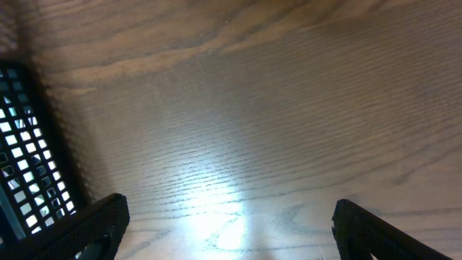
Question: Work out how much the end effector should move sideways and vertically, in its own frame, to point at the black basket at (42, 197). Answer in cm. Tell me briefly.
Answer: The gripper should go 17.9 cm left and 8.1 cm down.

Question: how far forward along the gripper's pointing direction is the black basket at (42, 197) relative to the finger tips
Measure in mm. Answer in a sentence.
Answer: In the pointing direction, the distance still to close between the jaws and the black basket at (42, 197) is 101 mm.

